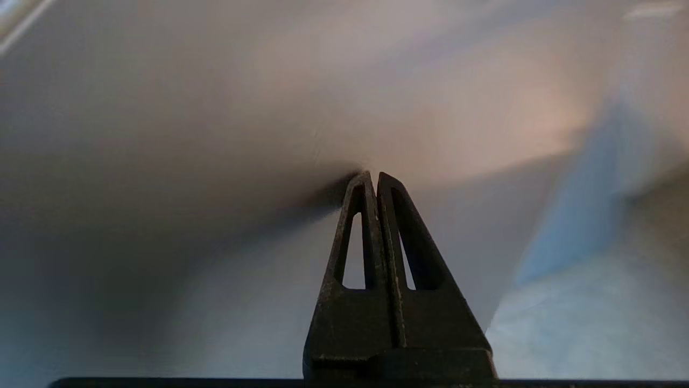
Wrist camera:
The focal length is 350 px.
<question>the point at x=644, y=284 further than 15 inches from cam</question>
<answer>yes</answer>
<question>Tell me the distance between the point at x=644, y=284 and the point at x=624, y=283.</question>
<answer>The vector from the point at x=644, y=284 to the point at x=624, y=283 has a length of 1.7 inches.</answer>
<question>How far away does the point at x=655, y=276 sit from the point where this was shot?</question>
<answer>From the viewpoint of this photo, the point at x=655, y=276 is 36.0 inches away.</answer>
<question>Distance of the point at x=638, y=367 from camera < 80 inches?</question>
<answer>yes</answer>
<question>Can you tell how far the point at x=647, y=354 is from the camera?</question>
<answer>The range from the camera to the point at x=647, y=354 is 33.5 inches.</answer>
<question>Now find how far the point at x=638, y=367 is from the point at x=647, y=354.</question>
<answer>The segment joining the point at x=647, y=354 and the point at x=638, y=367 has a length of 1.7 inches.</answer>
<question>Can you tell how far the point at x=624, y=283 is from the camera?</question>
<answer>The depth of the point at x=624, y=283 is 37.1 inches.</answer>
